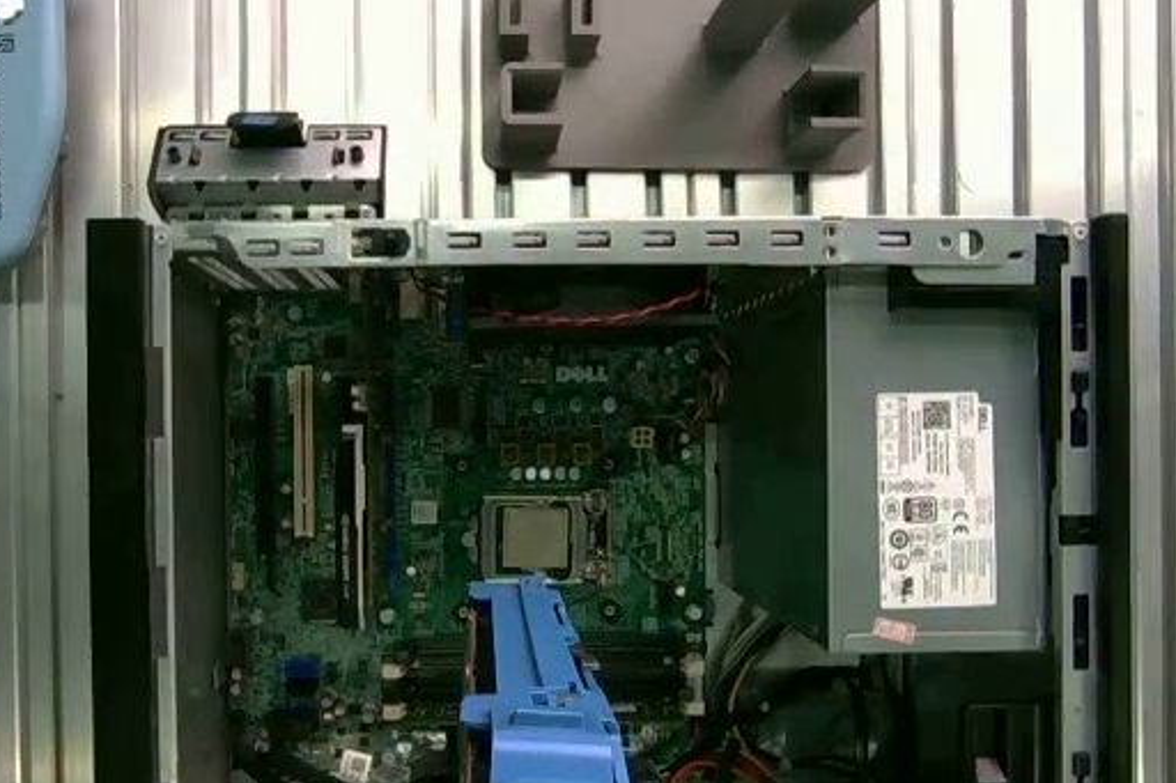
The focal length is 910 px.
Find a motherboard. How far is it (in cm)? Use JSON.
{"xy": [423, 444], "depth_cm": 46.1}
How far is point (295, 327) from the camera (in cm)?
46.1
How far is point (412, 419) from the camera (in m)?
0.46
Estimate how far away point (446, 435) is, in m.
0.46
